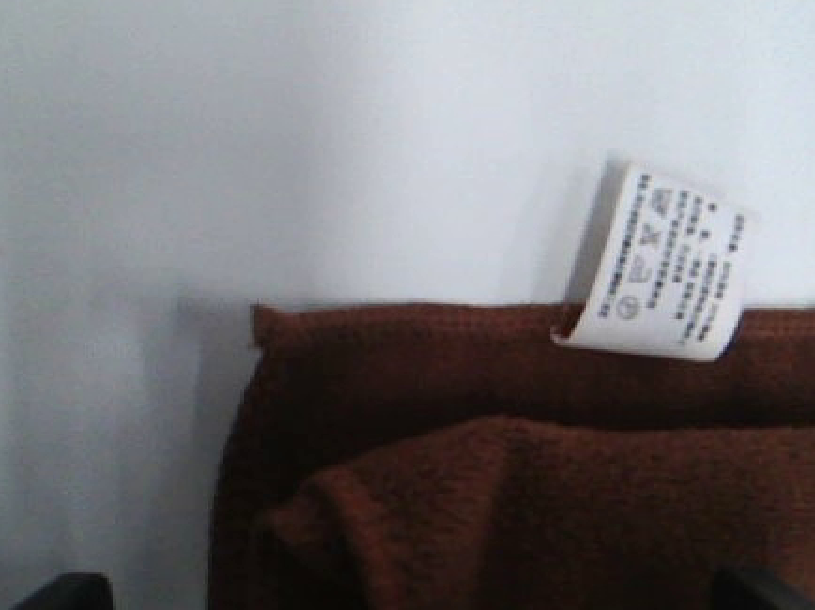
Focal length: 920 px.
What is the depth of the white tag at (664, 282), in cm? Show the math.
Real size ≈ 3.2 cm
Endpoints: (636, 353), (703, 187)
Apparent size = √((703 − 636)² + (353 − 187)²) = 179 px
Depth = focal length × real size ÷ apparent size = 920 × 3.2 ÷ 179 = 16.4 cm
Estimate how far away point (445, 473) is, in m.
0.12
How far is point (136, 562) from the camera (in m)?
0.14
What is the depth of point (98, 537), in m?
0.13
